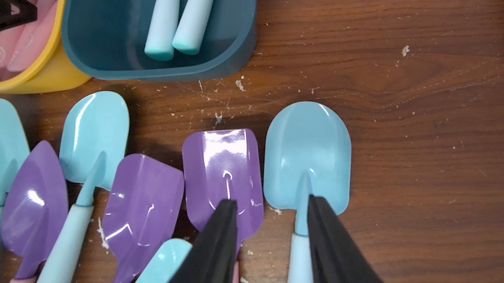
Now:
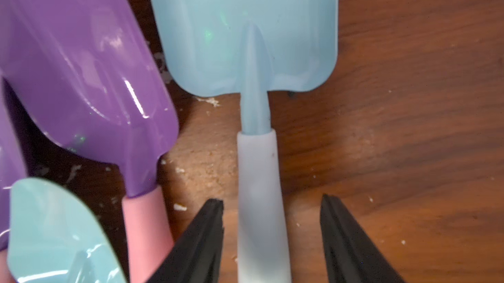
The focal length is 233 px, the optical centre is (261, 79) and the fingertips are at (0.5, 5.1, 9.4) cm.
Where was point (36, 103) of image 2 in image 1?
[193, 198]
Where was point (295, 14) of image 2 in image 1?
[328, 173]
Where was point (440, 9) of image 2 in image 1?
[401, 184]
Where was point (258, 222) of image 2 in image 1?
out of view
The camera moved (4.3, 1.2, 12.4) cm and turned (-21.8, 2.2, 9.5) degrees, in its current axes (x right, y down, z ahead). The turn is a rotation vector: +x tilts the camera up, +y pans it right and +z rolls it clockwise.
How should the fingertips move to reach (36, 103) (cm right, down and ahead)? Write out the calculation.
In image 1: (193, 198)
Lens distortion: small
Without the rotation = (193, 198) rotated by (21.8, -2.2, -9.5) degrees = (203, 110)
Parallax in x = 203 − 36 = 167 px
Pixels from centre = 203 − 261 = -58 px
Depth = (focal length × move right − pixels from centre × move ahead) ÷ parallax = (233 × 4.3 − (-58) × 12.4) ÷ 167 = (1001.9 − (-719.2)) ÷ 167 = 1721.1 ÷ 167 = 10.3 cm
Right of the camera = (x − centre x) × depth ÷ focal length = (36 − 261) × 10.3 ÷ 233 = -9.9 cm
Down from the camera = (y − centre y) × depth ÷ focal length = (103 − 79) × 10.3 ÷ 233 = 1.1 cm
Offset = (right, down, depth) − fingertips = (-9.9, 1.1, 10.3) − (0.5, 5.1, 9.4) = (-10.4, -4.0, 0.9) cm
If I closed now, would that point be between the fingertips? no
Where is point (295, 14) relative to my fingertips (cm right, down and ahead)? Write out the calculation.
In image 1: (328, 173)
Lens distortion: small, but non-square pixels can throw off triangulation
Estimated depth ≈ 10.2 cm
Right of the camera ≈ 1.5 cm
Down from the camera ≈ -2.6 cm
Offset = (right, down, depth) − fingertips = (1.5, -2.6, 10.2) − (0.5, 5.1, 9.4) = (1.0, -7.7, 0.8) cm
If I closed now, would that point be between the fingertips? no
